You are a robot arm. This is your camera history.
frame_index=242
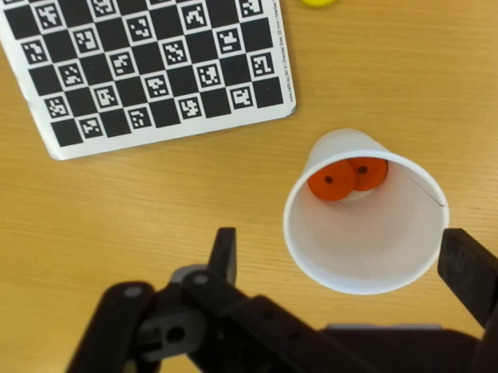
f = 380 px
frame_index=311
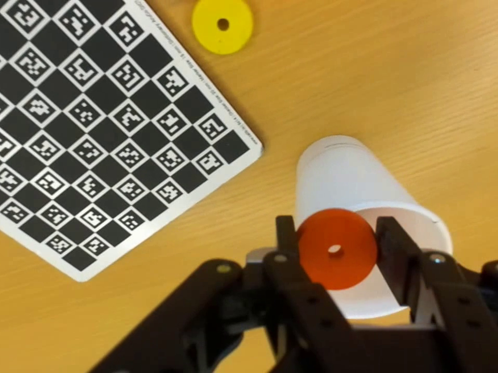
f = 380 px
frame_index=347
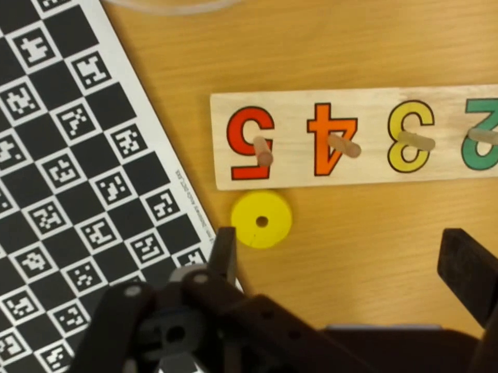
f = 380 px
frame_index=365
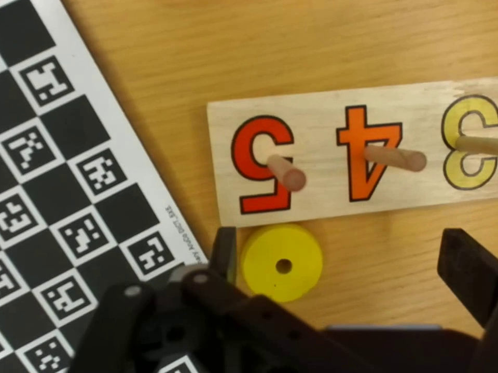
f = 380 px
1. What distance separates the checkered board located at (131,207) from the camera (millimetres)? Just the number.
163
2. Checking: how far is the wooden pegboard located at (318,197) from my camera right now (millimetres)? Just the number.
162
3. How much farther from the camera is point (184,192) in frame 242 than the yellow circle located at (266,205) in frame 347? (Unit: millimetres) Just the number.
110
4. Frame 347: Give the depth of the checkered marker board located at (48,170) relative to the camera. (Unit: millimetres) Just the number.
212
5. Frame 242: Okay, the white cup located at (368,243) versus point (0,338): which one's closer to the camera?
white cup located at (368,243)
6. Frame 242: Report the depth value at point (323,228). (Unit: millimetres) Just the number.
262
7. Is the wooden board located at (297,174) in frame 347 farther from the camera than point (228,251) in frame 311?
nope
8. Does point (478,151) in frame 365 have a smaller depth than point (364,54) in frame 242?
yep
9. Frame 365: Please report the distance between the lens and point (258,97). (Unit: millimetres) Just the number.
154
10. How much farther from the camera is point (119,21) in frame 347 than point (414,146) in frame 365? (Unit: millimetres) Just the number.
43
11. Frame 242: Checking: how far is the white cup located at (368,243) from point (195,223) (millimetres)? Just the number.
157
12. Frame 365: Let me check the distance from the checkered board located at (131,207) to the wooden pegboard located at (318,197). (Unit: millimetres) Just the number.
79
